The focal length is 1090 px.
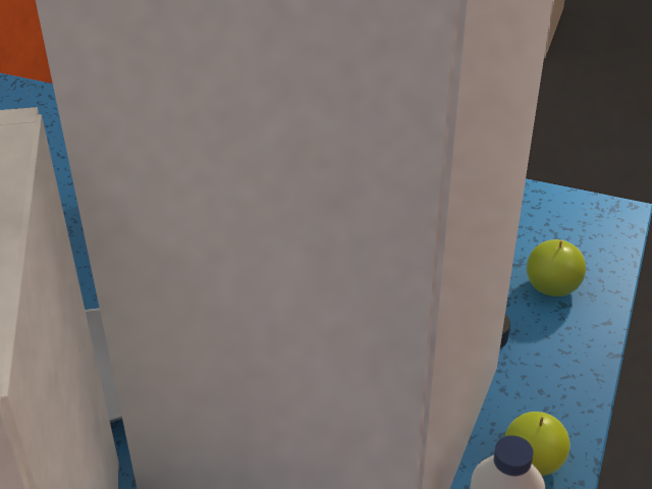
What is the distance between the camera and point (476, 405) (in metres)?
1.043

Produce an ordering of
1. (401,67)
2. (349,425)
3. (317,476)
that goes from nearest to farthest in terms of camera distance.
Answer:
(401,67) → (349,425) → (317,476)

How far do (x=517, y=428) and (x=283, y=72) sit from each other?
1.659ft

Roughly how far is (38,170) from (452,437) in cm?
43.1

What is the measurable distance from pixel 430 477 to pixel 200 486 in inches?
8.54

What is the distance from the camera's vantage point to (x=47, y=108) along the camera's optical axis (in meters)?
1.475

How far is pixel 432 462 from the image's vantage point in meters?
0.868

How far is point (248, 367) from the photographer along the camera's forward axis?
0.825m

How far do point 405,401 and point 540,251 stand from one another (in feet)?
1.474

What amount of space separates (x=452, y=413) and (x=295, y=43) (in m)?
0.406

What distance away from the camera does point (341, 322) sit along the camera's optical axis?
0.750 meters

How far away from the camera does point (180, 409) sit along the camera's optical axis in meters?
0.898

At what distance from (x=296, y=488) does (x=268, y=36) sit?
43.4 centimetres

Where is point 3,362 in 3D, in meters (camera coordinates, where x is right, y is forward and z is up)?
(-0.177, 0.591, -0.065)

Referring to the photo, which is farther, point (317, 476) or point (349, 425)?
point (317, 476)

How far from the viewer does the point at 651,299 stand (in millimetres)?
2351

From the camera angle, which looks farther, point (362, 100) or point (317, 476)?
point (317, 476)

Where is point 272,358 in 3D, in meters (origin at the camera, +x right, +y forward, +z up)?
(-0.040, 0.806, -0.084)

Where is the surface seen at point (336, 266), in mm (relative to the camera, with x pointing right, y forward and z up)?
(7, 716, -14)

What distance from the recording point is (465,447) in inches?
41.14

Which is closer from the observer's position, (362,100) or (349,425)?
(362,100)

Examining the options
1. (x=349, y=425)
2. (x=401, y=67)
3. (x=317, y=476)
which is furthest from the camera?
(x=317, y=476)

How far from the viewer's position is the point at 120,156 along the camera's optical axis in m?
0.729
